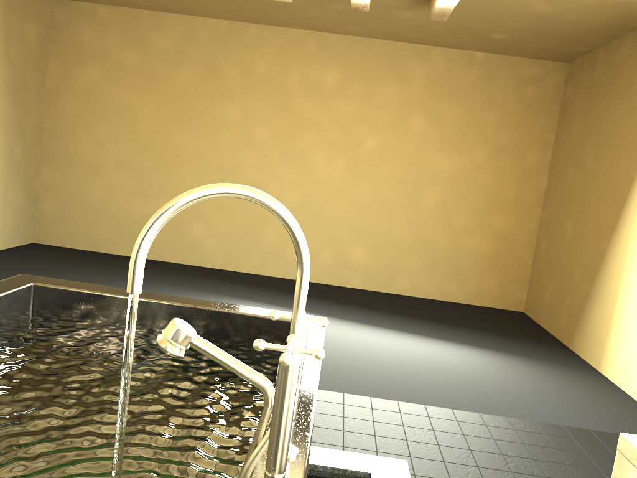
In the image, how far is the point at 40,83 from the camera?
5908 millimetres

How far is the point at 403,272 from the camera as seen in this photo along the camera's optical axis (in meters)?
6.02

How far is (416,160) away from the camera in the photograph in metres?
5.88

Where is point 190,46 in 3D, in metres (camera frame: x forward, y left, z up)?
(5.87, 1.36, 1.96)

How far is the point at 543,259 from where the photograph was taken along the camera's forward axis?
5.64 meters

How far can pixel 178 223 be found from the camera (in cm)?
608

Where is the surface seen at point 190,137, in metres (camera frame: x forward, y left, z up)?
(5.98, 1.39, 1.01)

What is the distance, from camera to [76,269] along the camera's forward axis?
5.24 m

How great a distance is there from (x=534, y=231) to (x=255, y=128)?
319 cm

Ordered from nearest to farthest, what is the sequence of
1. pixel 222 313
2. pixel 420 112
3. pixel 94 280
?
pixel 222 313
pixel 94 280
pixel 420 112

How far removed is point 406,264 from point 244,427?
16.0 feet

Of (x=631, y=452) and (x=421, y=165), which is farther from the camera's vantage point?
(x=421, y=165)

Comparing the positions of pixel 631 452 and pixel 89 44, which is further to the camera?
pixel 89 44

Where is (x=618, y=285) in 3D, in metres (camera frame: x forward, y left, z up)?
(4.11, -2.23, -0.41)

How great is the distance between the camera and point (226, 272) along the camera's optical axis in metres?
6.00

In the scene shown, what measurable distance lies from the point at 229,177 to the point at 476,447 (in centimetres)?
407

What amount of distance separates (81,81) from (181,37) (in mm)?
1195

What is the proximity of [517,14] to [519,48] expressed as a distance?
1089mm

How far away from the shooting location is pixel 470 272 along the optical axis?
19.6 ft

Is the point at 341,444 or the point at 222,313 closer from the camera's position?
the point at 222,313

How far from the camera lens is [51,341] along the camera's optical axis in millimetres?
1628

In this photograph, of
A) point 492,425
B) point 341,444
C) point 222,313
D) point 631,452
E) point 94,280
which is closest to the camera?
point 222,313

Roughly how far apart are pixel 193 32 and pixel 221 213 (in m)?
1.94
